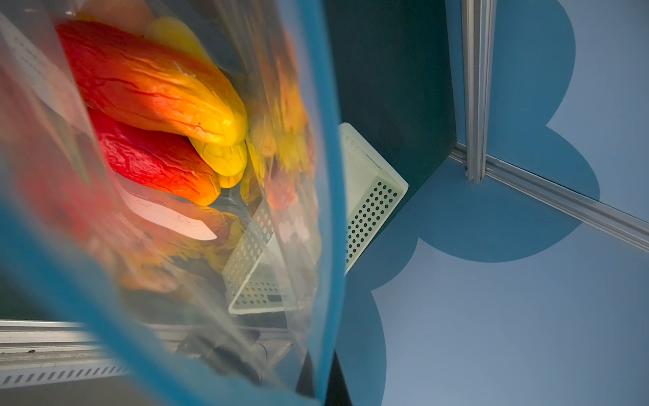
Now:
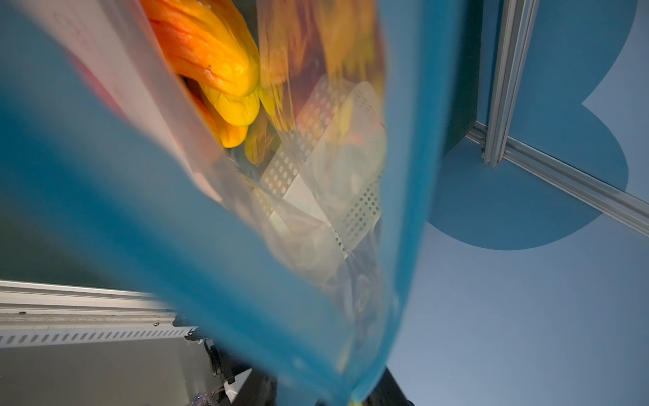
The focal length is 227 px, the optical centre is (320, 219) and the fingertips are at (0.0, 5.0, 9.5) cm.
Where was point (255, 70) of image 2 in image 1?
[241, 122]
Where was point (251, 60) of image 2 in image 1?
[236, 114]
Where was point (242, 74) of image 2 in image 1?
[229, 127]
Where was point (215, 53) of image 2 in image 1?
[203, 112]
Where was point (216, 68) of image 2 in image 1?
[205, 125]
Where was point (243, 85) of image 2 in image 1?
[231, 135]
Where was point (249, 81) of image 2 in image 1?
[237, 132]
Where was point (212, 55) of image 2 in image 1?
[200, 114]
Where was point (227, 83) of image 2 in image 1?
[217, 135]
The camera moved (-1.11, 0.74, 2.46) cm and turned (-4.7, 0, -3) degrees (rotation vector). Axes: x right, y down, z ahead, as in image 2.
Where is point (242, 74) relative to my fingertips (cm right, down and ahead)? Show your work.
In image 1: (229, 127)
Lens distortion: small, but non-square pixels can throw off triangulation
Depth by eye ≈ 13.2 cm
Right of the camera ≈ -4.5 cm
Down from the camera ≈ -7.9 cm
From the fingertips = (right, down, depth) - fingertips = (-4.5, -7.9, 13.2) - (0.0, 5.0, 9.5) = (-4.5, -12.9, 3.7) cm
Would closing now pinch that exact spot? no
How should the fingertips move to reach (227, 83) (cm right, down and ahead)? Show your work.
In image 1: (217, 135)
Lens distortion: small, but non-square pixels can throw off triangulation
Depth by eye ≈ 13.4 cm
Right of the camera ≈ -5.4 cm
Down from the camera ≈ -7.5 cm
From the fingertips = (right, down, depth) - fingertips = (-5.4, -7.5, 13.4) - (0.0, 5.0, 9.5) = (-5.4, -12.5, 3.9) cm
Would closing now pinch that exact spot? no
